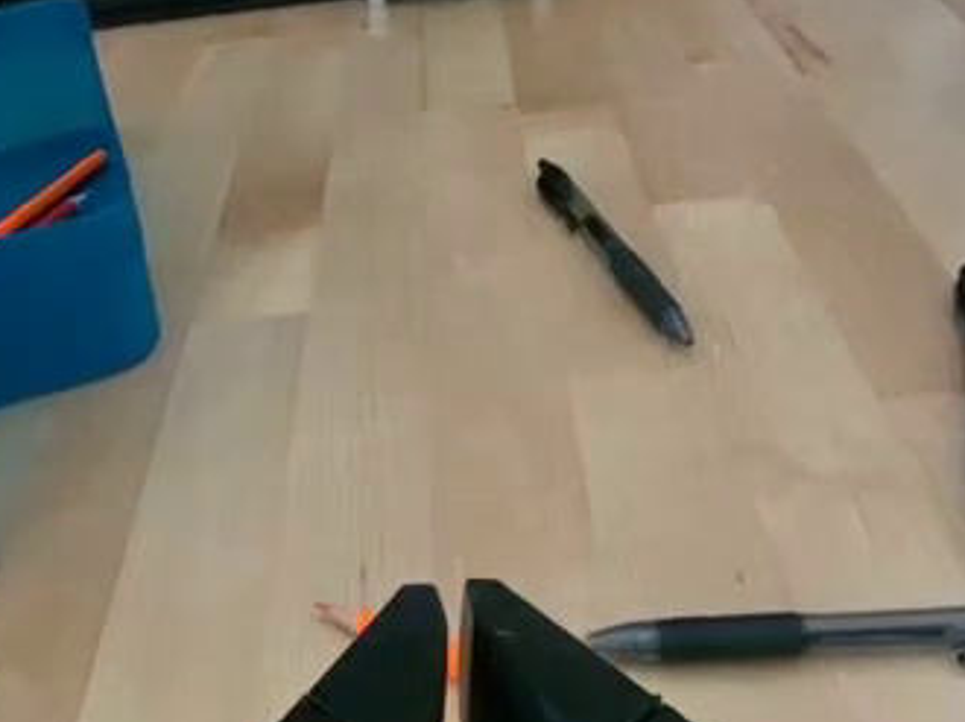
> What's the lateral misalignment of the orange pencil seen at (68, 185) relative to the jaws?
Laterally, the orange pencil seen at (68, 185) lies away from the gripper tips by 15.4 centimeters to the left.
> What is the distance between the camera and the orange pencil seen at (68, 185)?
Looking through the camera, the orange pencil seen at (68, 185) is about 45.5 centimeters away.
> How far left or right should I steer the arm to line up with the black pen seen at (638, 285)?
The off-center distance of the black pen seen at (638, 285) from the gripper centerline is 8.8 centimeters to the right.
